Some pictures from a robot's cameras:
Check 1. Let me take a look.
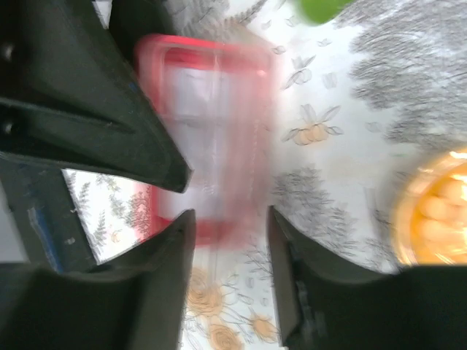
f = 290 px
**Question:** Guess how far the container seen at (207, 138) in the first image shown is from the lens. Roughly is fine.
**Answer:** 7 inches from the camera.

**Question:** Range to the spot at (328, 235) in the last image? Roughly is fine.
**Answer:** The camera is 6 inches from the spot at (328, 235) in the last image.

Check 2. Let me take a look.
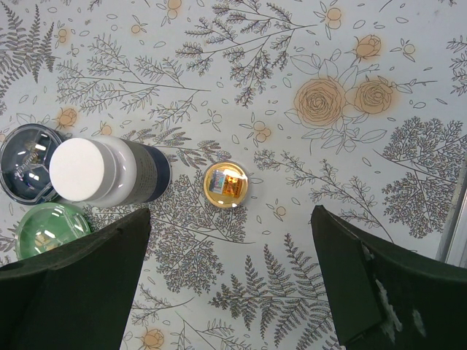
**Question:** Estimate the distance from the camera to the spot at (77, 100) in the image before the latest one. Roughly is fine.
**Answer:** I'd say 4 inches.

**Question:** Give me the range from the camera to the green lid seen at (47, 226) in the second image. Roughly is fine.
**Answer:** 10 inches.

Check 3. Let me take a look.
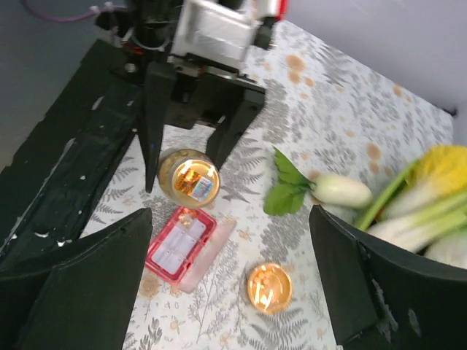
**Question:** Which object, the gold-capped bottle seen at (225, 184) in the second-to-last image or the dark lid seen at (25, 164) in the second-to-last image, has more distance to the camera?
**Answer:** That's the dark lid.

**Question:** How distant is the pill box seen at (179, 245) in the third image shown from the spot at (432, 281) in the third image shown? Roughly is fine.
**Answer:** It's about 16 inches.

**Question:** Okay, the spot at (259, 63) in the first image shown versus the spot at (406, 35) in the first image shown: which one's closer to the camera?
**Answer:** It's the spot at (406, 35) in the first image shown.

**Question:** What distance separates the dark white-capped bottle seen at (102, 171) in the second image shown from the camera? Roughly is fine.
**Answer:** 7 inches or so.

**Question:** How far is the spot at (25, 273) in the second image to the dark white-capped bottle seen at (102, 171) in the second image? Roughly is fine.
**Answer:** Roughly 4 inches in a straight line.

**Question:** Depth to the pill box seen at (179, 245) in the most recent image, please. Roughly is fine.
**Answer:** The camera is 17 inches from the pill box seen at (179, 245) in the most recent image.

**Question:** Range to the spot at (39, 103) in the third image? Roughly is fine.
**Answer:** It's about 17 inches away.

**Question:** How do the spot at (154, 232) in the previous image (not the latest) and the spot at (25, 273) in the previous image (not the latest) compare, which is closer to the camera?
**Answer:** The spot at (25, 273) in the previous image (not the latest) is in front.

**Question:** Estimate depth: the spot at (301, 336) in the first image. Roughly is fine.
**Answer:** Looks like 3 inches.

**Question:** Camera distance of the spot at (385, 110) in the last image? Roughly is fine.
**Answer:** About 27 inches from the camera.

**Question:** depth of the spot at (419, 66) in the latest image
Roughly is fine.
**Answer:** Depth: 29 inches.

